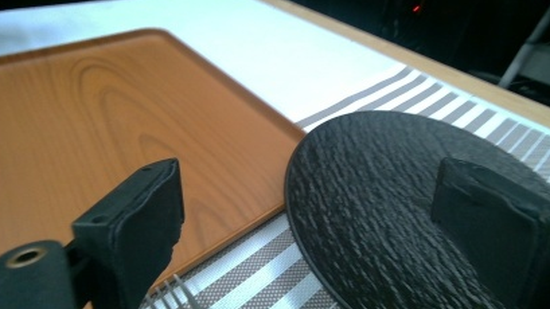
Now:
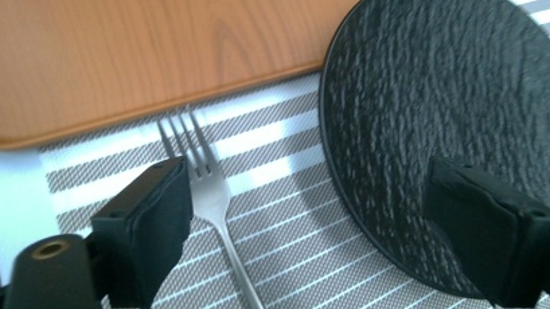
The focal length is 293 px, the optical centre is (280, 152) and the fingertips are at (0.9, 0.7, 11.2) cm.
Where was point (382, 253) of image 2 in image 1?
out of view
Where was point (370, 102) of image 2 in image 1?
[338, 216]
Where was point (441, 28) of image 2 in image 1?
[368, 145]
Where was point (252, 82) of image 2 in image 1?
[230, 237]
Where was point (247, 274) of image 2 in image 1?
out of view
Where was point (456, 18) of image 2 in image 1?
[374, 135]
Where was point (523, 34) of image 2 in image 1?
[429, 128]
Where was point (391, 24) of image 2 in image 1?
[328, 155]
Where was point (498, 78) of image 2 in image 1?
[432, 162]
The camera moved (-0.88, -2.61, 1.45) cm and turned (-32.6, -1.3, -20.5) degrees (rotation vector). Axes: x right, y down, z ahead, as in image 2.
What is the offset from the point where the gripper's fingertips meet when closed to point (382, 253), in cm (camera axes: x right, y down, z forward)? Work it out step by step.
Same point in image 1: out of view, so can't triangulate
Estimated depth ≈ 15.6 cm
Right of the camera = (x − centre x) × depth / focal length = (382 − 280) × 15.6 / 293 = 5.4 cm
Down from the camera = (y − centre y) × depth / focal length = (253 − 152) × 15.6 / 293 = 5.4 cm
From the fingertips = (right, down, depth) − fingertips = (5.4, 5.4, 15.6) − (0.9, 0.7, 11.2) = (4.5, 4.7, 4.4) cm
Between the fingers? no
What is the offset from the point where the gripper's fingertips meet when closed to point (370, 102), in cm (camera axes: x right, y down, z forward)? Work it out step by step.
Same point in image 1: (338, 216)
Lens distortion: small
Corrected for the turn = (338, 216) rotated by (32.6, 1.3, 20.5) degrees = (350, 66)
Parallax in y = 66 − 102 = -36 px
Pixels from centre = 66 − 152 = -86 px
Depth = (focal length × move down − pixels from centre × move ahead) / parallax = (293 × (-2.61) − (-86) × 1.45) / (-36) = (-764.73 − (-124.7)) / (-36) = -640.03 / (-36) = 17.8 cm
Right of the camera = (x − centre x) × depth / focal length = (370 − 280) × 17.8 / 293 = 5.5 cm
Down from the camera = (y − centre y) × depth / focal length = (102 − 152) × 17.8 / 293 = -3.0 cm
From the fingertips = (right, down, depth) − fingertips = (5.5, -3.0, 17.8) − (0.9, 0.7, 11.2) = (4.6, -3.7, 6.6) cm
Between the fingers? no
